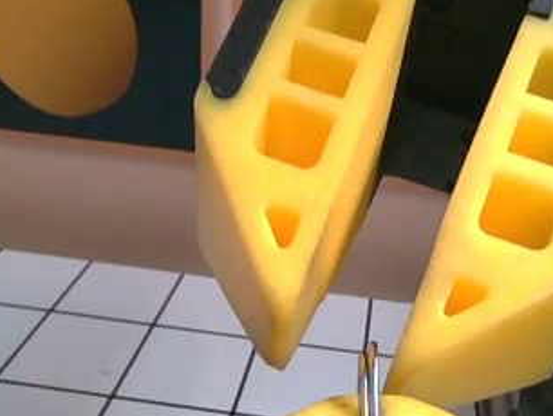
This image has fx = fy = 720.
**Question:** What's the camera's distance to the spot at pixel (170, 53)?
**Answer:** 751 mm

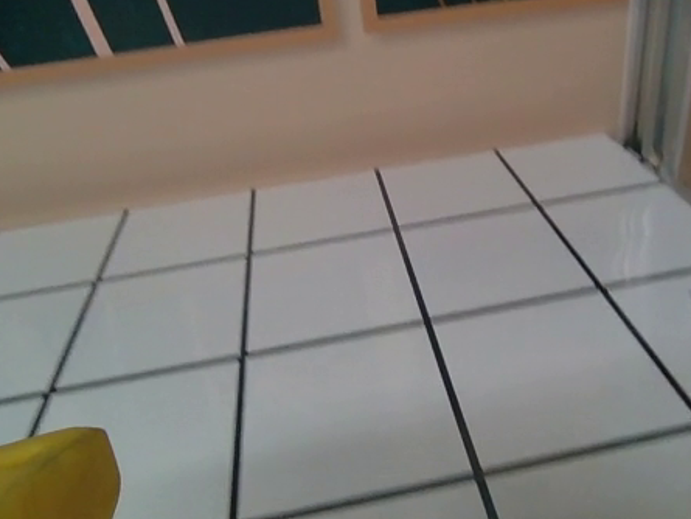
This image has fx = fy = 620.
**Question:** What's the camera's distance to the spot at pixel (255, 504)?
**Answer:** 257 mm

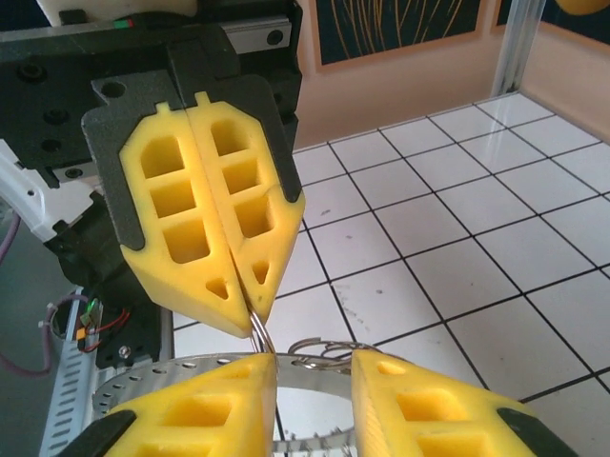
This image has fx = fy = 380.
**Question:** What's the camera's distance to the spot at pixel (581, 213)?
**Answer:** 500 mm

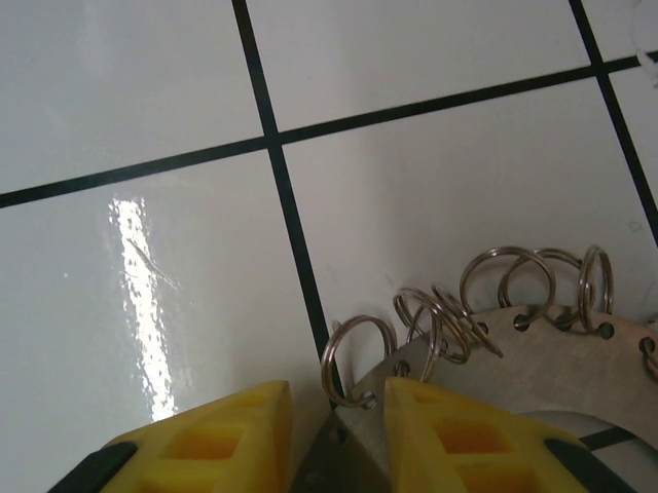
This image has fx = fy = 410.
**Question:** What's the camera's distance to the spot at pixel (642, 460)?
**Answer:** 103 mm

